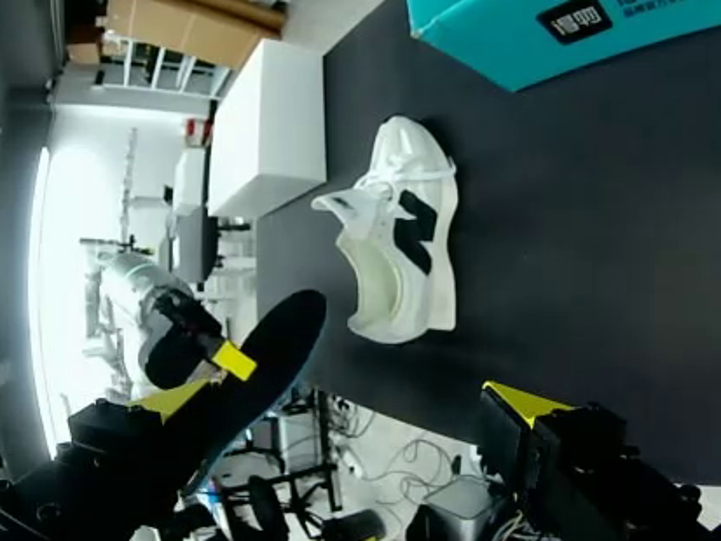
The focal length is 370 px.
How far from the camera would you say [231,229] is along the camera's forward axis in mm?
1928

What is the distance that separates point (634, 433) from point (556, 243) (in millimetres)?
208

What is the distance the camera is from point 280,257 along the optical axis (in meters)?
0.868

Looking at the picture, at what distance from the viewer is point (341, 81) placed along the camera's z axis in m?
0.649

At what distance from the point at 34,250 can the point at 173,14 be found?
3.203 metres

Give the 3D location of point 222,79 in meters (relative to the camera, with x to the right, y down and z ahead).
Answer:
(-1.757, -2.440, 4.045)

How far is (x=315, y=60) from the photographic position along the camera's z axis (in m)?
0.692

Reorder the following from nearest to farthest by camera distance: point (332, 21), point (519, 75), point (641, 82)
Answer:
1. point (641, 82)
2. point (519, 75)
3. point (332, 21)

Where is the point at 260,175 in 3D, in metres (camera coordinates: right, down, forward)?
(-0.173, -0.165, 0.613)

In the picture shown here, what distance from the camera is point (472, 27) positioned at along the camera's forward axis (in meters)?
0.249

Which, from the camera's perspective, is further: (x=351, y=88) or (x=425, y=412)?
(x=351, y=88)

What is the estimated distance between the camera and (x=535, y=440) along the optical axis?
76 millimetres

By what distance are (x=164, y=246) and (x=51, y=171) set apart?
2582 millimetres

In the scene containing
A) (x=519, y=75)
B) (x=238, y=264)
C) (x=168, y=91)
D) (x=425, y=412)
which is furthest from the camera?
(x=168, y=91)

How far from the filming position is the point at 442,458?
1404 mm

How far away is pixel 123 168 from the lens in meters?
3.883

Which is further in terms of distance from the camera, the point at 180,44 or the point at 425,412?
the point at 180,44

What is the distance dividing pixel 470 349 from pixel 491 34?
1.117 feet

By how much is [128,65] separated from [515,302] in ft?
16.332

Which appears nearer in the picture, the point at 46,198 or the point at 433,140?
the point at 433,140

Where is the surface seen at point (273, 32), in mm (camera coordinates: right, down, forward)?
(-812, -2242, 2894)

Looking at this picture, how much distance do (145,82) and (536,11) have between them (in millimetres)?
5319

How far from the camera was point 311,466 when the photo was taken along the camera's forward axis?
80.13 inches
